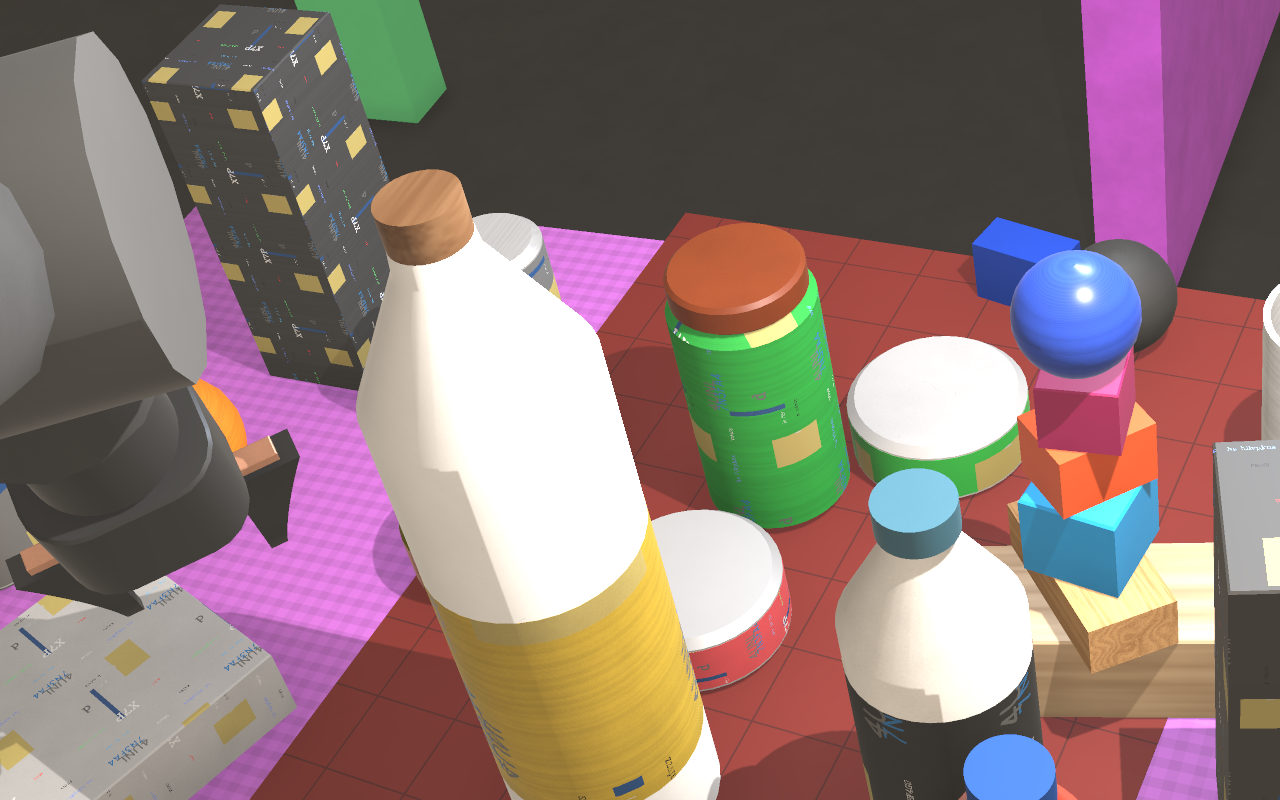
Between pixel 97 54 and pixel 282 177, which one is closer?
pixel 97 54

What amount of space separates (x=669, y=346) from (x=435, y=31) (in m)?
2.06

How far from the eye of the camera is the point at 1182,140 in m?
2.10

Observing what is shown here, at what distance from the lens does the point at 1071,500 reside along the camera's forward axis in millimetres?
722

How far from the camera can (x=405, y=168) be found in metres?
2.71

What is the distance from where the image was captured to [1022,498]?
0.74 metres

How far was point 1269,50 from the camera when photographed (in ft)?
8.21

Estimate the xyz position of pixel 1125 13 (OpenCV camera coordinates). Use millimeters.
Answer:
(487, -388, 1934)

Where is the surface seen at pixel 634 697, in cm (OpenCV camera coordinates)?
(-0.2, 11.2, 72.6)

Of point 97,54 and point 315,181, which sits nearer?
point 97,54

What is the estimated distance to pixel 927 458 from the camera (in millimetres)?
881

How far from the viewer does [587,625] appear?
692 mm

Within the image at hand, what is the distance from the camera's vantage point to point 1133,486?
2.395 feet

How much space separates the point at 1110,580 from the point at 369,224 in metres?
0.46

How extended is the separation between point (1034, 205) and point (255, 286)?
1512mm

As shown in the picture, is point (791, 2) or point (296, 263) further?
point (791, 2)

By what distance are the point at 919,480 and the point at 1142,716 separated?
0.20m

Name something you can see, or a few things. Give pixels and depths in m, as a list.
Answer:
- cube [1086,410]: 0.694 m
- bottle [526,515]: 0.651 m
